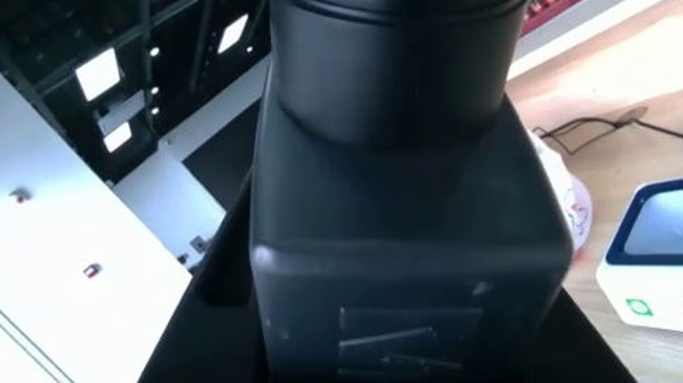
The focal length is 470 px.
In camera coordinates, point (593, 208) has a depth of 58.9 cm.
The depth at point (682, 103) is 63.1 cm.
In this image, the depth of point (223, 356) is roughly 7.1 cm.
Seen from the camera, point (612, 79) lies at a depth of 72.9 cm.
Checking point (231, 363) against point (616, 194), the farther from the camera turns out to be point (616, 194).
The image puts point (56, 155) at a depth of 266.4 cm.
A straight line from point (223, 356) to point (56, 155) would be 307.8 cm long.
